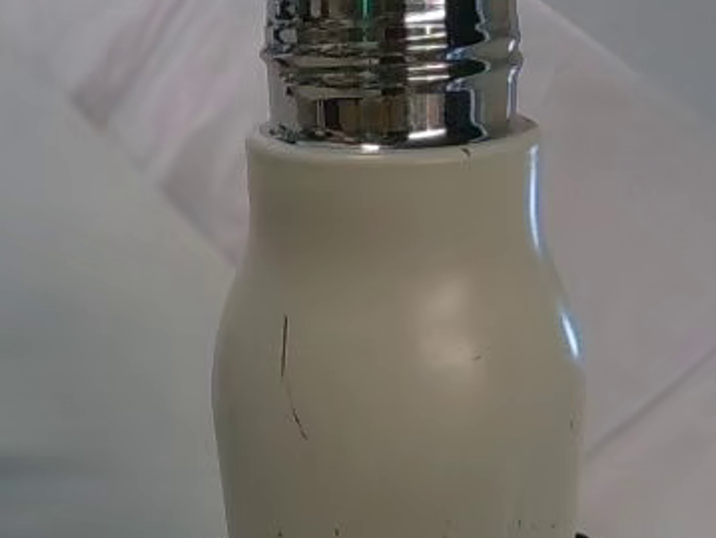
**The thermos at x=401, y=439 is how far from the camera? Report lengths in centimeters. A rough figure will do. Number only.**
12

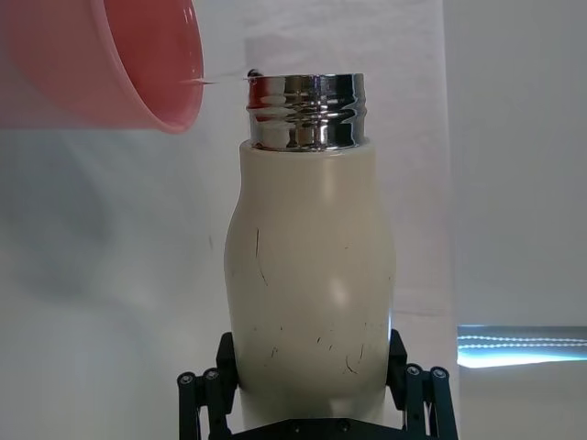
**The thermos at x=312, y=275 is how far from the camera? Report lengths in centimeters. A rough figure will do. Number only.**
12

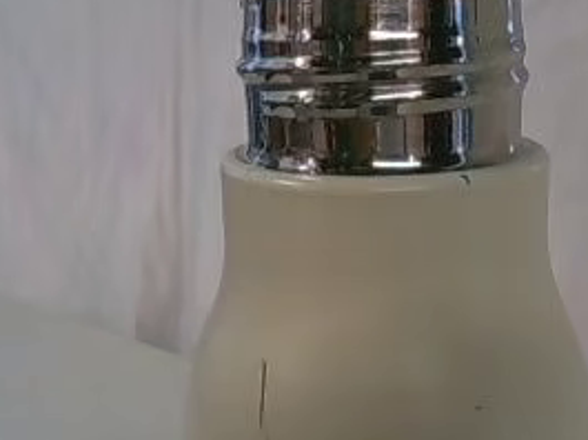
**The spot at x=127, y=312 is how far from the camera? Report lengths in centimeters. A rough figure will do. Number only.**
78

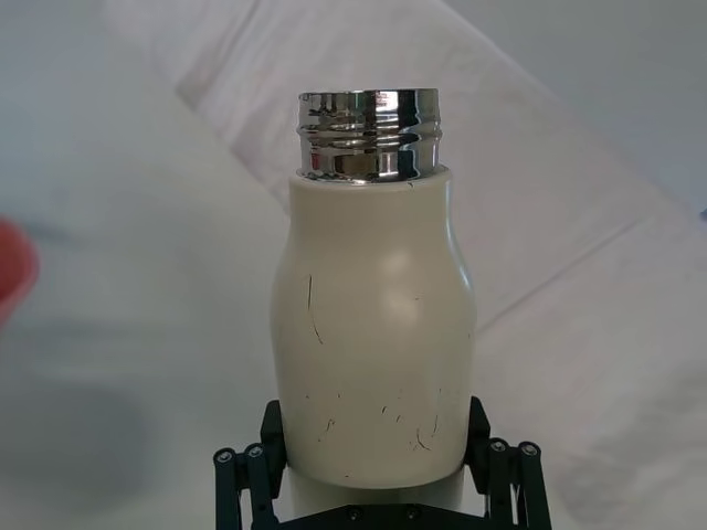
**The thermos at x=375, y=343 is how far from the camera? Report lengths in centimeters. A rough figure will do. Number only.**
12

